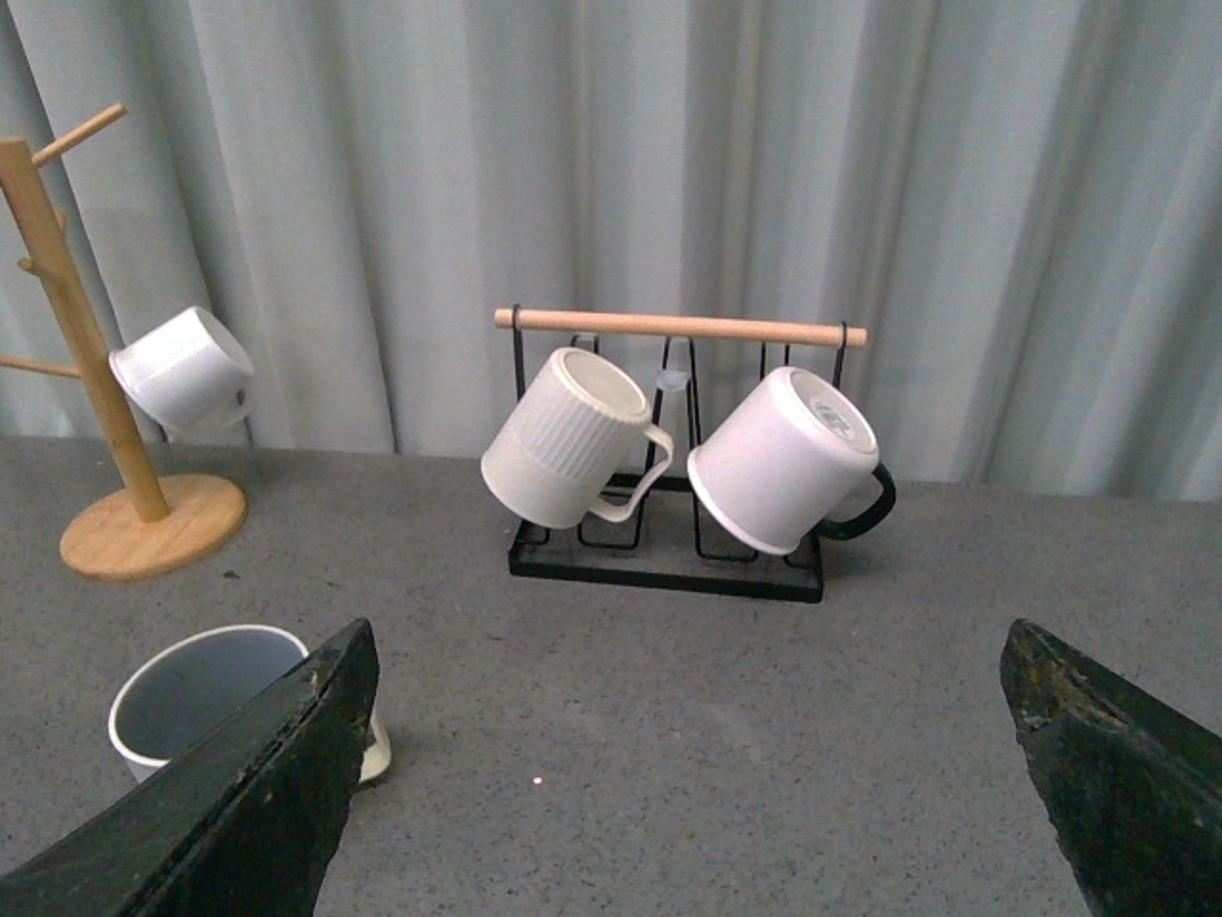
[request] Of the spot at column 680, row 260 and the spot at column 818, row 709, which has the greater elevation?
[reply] The spot at column 680, row 260.
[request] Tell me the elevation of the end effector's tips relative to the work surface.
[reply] 0.282 metres.
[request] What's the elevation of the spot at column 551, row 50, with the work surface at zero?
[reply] 0.335 metres.
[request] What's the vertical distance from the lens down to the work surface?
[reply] 0.353 metres.
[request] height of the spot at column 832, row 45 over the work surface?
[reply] 0.339 metres.
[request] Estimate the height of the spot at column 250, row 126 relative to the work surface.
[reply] 0.288 metres.
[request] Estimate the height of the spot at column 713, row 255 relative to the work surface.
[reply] 0.187 metres.
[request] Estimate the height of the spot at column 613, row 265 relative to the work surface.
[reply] 0.179 metres.
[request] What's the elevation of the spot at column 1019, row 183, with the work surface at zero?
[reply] 0.252 metres.
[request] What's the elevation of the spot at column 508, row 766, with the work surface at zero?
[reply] 0.000 metres.
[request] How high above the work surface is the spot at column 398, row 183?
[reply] 0.243 metres.
